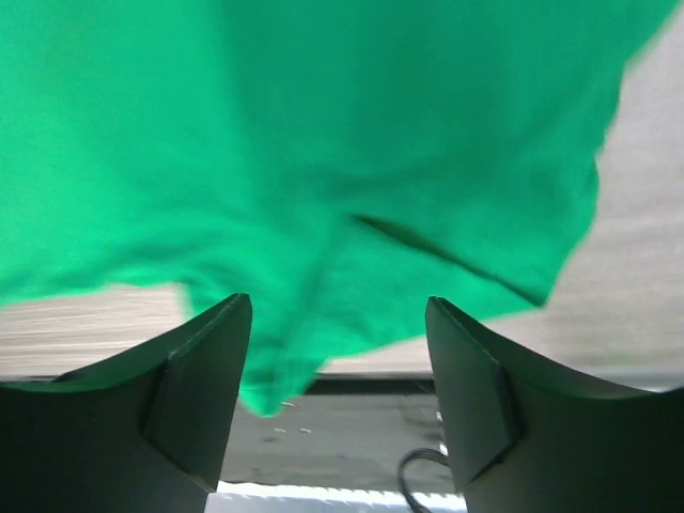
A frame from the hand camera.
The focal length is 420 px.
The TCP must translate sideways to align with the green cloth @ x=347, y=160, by 0.4 centimeters right.
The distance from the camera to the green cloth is 16.3 centimeters.
